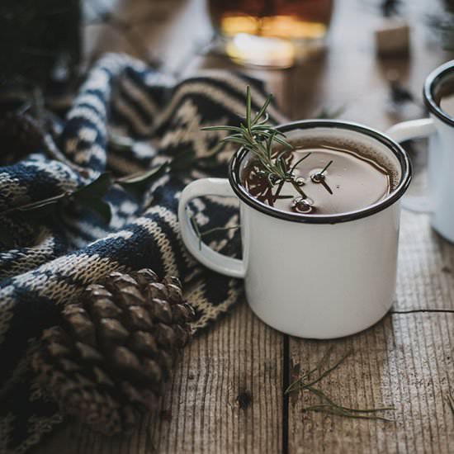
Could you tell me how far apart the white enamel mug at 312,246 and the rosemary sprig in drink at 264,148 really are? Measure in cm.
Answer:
Measured point to point, the white enamel mug at 312,246 and the rosemary sprig in drink at 264,148 are 6.0 cm apart.
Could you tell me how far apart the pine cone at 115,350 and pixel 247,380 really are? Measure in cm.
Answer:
Measured point to point, the pine cone at 115,350 and pixel 247,380 are 8.5 cm apart.
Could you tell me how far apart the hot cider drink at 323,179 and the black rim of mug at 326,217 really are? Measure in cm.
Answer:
Measured point to point, the hot cider drink at 323,179 and the black rim of mug at 326,217 are 3.9 cm apart.
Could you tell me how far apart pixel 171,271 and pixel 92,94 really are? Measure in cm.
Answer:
Measured point to point, pixel 171,271 and pixel 92,94 are 16.0 cm apart.
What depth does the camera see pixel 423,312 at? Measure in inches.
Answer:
From the lens, pixel 423,312 is about 24.0 in away.
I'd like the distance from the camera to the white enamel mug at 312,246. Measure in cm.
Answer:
Seen from the camera, the white enamel mug at 312,246 lies at a depth of 55.1 cm.
